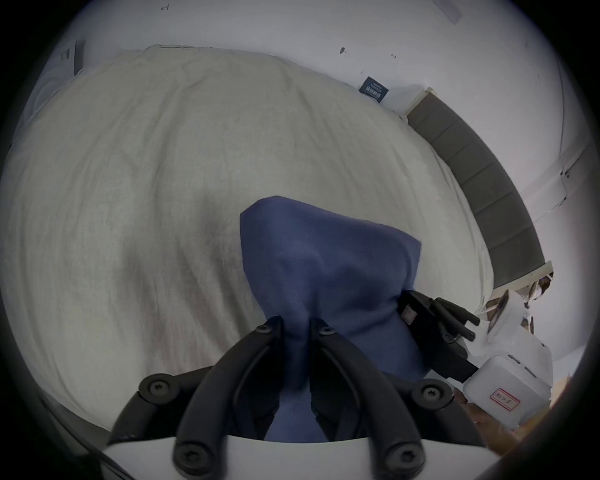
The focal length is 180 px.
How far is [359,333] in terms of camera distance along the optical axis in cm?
13.9

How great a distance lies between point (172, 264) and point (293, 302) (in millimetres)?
95

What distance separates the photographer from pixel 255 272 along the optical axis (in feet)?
0.402

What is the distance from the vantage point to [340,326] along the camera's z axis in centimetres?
13.1

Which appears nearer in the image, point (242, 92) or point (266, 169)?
point (266, 169)

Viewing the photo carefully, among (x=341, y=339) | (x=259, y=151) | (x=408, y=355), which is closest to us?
(x=341, y=339)

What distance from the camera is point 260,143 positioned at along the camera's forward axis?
19.8cm

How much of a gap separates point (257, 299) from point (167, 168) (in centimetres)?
15.3

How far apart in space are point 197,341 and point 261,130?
0.810ft

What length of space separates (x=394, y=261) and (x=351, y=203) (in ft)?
0.327

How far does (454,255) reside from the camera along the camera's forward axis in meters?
0.351

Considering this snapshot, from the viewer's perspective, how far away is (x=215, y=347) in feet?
0.339

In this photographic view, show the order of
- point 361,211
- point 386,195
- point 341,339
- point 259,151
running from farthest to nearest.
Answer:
point 386,195 → point 361,211 → point 259,151 → point 341,339

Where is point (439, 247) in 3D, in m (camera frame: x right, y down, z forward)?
(0.309, 0.015, 0.317)

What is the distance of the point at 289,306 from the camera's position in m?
0.108

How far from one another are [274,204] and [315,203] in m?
0.082

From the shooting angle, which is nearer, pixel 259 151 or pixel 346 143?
pixel 259 151

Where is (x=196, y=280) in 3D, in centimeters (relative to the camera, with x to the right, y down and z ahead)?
(-7.7, 2.9, 11.6)

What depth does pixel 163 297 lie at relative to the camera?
10.0 centimetres

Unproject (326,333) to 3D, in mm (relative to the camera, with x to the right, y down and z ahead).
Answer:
(14, 48, 85)

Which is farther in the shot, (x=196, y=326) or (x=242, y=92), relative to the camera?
(x=242, y=92)

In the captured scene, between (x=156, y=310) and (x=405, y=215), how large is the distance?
365mm

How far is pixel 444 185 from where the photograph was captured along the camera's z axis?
1.701ft
